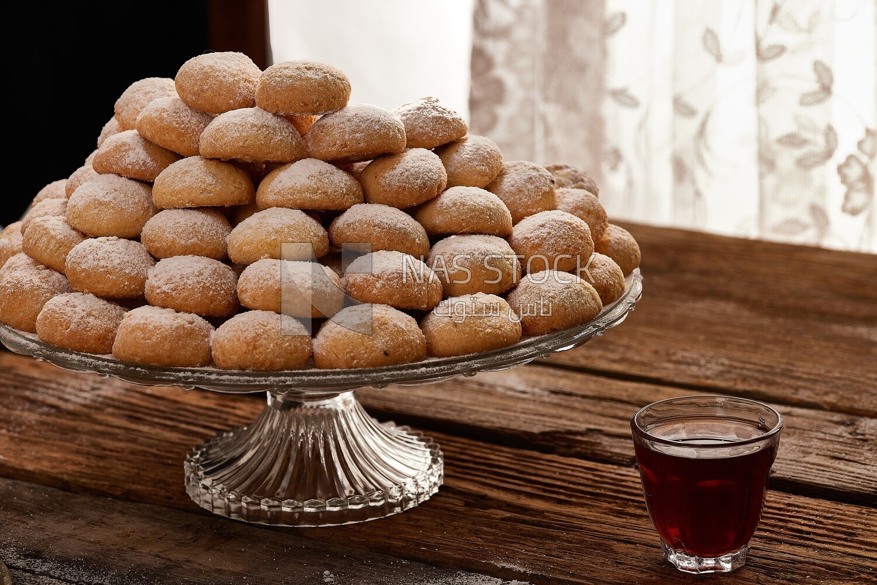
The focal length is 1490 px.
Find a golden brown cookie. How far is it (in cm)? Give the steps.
Position in the image: (368, 339)
Edge pixels: (314, 343), (423, 334)
Size in the image = √((423 - 314)² + (343 - 334)²) = 109 px
True size ≈ 4.7 cm
Depth = focal length × true size / size in the image = 1490 × 4.7 / 109 = 64.2 cm
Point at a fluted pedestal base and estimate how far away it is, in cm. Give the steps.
Position in the image: (313, 465)
Edge pixels: (185, 470), (443, 461)
Size in the image = √((443 - 185)² + (470 - 461)²) = 258 px
True size ≈ 12.8 cm
Depth = focal length × true size / size in the image = 1490 × 12.8 / 258 = 73.9 cm
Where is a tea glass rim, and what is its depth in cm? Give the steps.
Position in the image: (708, 446)
Edge pixels: (631, 422), (783, 422)
Size in the image = 783 - 631 = 152 px
True size ≈ 6.5 cm
Depth = focal length × true size / size in the image = 1490 × 6.5 / 152 = 63.7 cm
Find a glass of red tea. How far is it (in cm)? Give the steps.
Position in the image: (706, 476)
Edge pixels: (704, 571), (708, 395)
Size in the image = √((708 - 704)² + (571 - 395)²) = 176 px
True size ≈ 7.5 cm
Depth = focal length × true size / size in the image = 1490 × 7.5 / 176 = 63.5 cm
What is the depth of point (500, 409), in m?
0.829
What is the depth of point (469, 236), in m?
0.695
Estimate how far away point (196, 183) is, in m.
0.672
